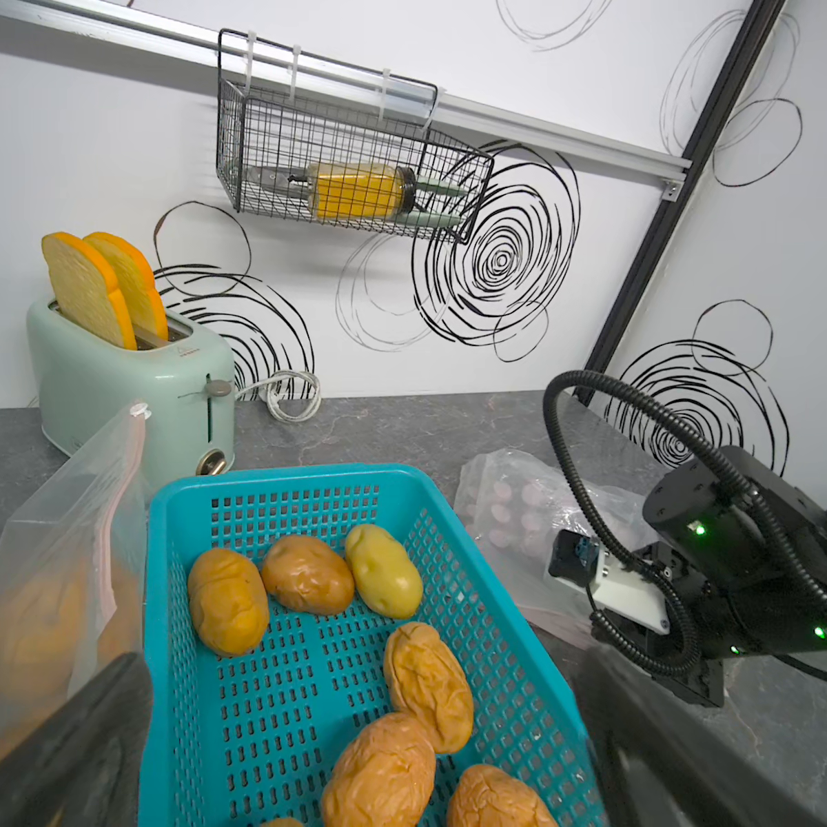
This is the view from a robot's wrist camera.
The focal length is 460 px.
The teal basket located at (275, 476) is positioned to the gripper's left.
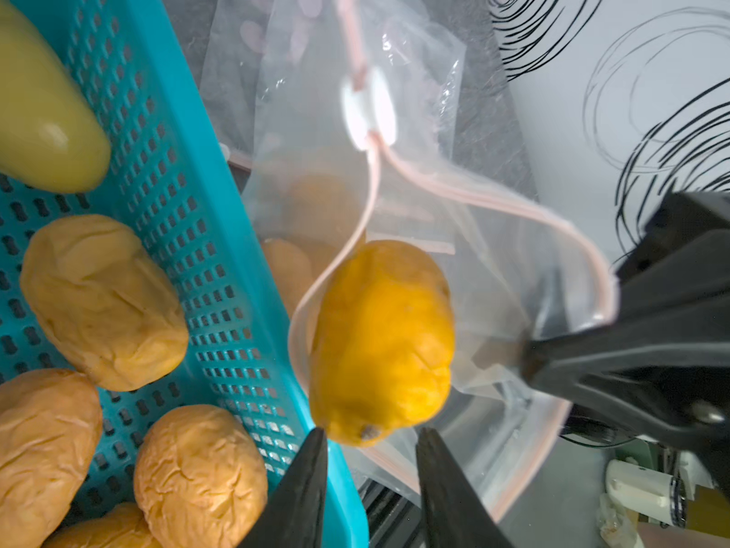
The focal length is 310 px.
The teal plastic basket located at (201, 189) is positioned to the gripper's left.
